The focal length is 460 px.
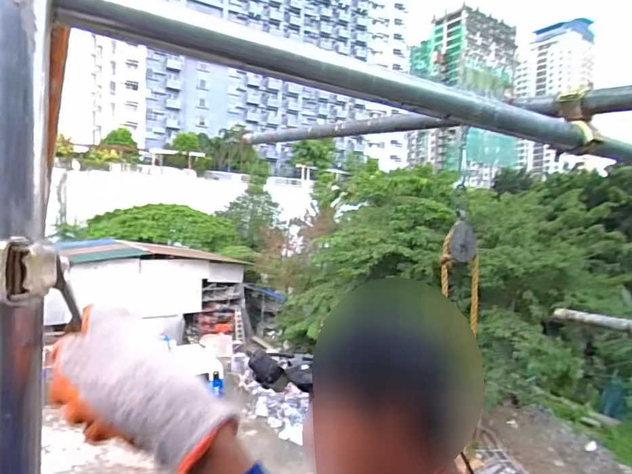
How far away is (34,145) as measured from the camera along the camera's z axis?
0.358 m

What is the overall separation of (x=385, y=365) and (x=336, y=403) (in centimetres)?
8.7

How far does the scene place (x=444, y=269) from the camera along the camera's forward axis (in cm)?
108.5

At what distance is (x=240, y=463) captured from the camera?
0.276 m

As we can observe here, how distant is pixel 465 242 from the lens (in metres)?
1.088

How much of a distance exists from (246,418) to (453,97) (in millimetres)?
549

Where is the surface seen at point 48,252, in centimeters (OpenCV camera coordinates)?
(-20.4, 1.2, 35.1)

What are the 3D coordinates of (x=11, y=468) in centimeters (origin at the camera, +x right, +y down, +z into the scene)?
(-23.3, 17.7, 35.1)

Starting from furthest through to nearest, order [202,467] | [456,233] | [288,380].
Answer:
[456,233] → [288,380] → [202,467]

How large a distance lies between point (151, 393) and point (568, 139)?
0.844m

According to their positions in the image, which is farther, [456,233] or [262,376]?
[456,233]

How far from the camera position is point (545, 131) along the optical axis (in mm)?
771

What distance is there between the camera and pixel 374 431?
0.618 meters

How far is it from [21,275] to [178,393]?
0.151 m

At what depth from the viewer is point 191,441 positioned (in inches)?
10.47

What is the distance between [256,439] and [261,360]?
0.418 ft

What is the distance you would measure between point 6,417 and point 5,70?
0.257 m

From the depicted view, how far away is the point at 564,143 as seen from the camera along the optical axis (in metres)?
0.857

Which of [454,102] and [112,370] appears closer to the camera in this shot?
[112,370]

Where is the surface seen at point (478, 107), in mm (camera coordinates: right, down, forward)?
(246, -196, 695)

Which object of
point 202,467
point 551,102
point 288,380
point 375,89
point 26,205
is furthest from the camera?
point 551,102

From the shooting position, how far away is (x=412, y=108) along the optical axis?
0.659 metres

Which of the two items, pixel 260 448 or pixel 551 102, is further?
pixel 551 102
